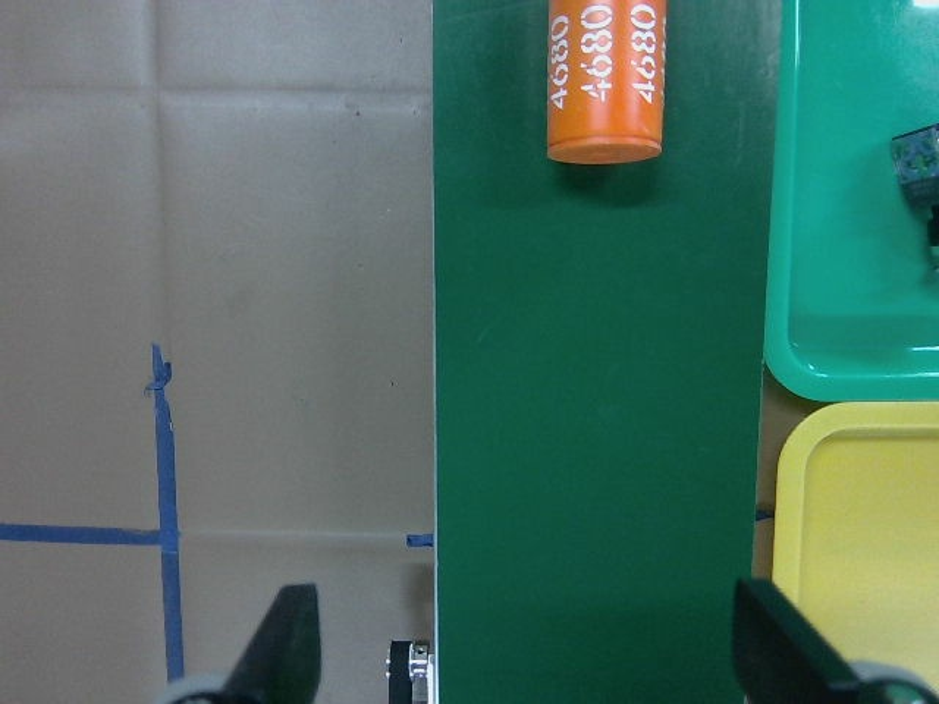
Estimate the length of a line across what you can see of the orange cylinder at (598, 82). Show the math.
Actual span ~ 4.5 cm
Opposite edges: (547, 82), (663, 82)
Span in pixels = 663 - 547 = 116 px
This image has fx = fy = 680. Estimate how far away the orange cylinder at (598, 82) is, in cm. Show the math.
Depth = focal length * actual span / span in pixels = 680 * 4.5 / 116 = 26.4 cm
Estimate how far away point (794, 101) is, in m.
0.342
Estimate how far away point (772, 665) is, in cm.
12.6
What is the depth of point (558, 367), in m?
0.305
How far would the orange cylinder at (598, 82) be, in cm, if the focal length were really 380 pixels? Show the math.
Depth = focal length * actual span / span in pixels = 380 * 4.5 / 116 = 14.7 cm
